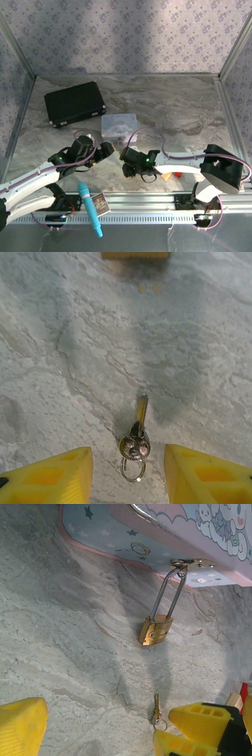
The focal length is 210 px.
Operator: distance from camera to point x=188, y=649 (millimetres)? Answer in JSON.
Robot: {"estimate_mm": 247}
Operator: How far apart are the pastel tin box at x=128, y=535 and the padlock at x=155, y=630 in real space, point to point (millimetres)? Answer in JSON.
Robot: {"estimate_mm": 88}
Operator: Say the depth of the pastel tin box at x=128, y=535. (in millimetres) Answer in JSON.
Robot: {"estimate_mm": 119}
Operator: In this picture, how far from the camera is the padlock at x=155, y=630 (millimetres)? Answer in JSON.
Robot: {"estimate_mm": 183}
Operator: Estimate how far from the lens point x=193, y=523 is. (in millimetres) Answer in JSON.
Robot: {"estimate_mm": 115}
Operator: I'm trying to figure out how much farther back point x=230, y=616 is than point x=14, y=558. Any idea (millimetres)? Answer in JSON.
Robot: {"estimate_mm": 177}
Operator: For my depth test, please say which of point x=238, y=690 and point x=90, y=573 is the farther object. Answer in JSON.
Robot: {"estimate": "point x=238, y=690"}
